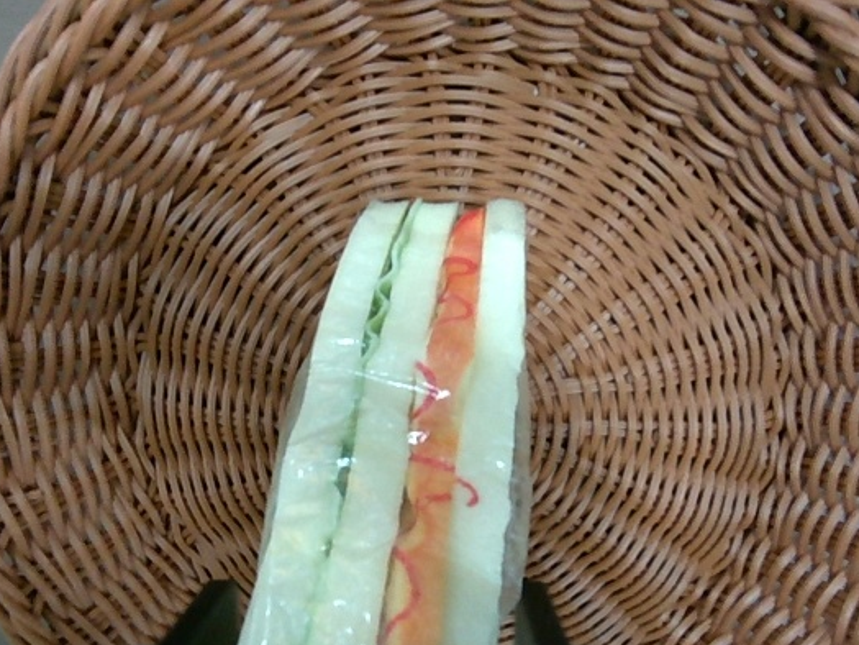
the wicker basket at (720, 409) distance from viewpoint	201 mm.
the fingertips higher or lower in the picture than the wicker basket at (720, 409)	Lower.
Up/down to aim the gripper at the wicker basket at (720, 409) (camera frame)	Up.
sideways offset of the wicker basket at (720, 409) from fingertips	Right 105 mm.
